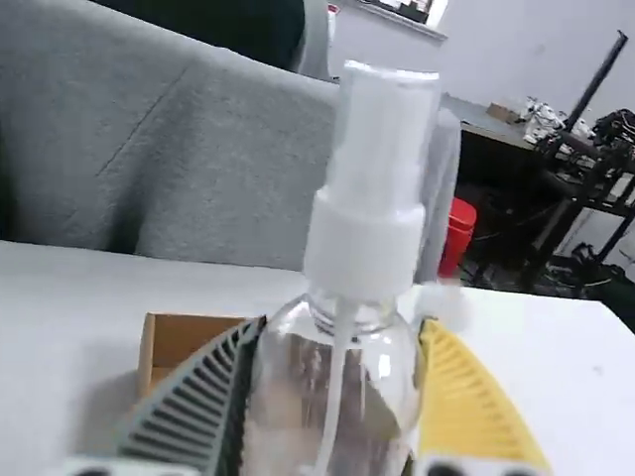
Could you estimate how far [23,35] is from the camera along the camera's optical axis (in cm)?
32.3

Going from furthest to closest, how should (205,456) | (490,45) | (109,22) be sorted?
(490,45) → (109,22) → (205,456)

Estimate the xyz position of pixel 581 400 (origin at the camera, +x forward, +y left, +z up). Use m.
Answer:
(0.415, -0.251, -0.153)

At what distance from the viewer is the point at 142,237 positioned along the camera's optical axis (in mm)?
431

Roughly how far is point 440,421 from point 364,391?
0.015 metres

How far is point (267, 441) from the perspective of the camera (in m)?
0.096

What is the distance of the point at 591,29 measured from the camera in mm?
1865

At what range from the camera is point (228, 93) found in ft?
1.230

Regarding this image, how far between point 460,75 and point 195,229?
1811 mm

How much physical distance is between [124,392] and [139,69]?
239 millimetres

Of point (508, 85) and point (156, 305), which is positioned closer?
point (156, 305)

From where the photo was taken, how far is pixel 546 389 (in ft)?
1.345

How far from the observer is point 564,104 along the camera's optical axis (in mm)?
2011

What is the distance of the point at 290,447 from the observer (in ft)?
0.307

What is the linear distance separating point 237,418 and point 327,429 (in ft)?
0.060

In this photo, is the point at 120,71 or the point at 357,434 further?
the point at 120,71

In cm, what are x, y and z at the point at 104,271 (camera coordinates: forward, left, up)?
(39.0, 17.7, -3.2)

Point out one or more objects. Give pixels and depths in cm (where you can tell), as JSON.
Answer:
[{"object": "grey sofa", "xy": [149, 168], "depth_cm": 39.6}, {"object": "red bucket", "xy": [458, 232]}, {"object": "spray-topped bottle", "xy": [337, 398], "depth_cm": 8.9}]
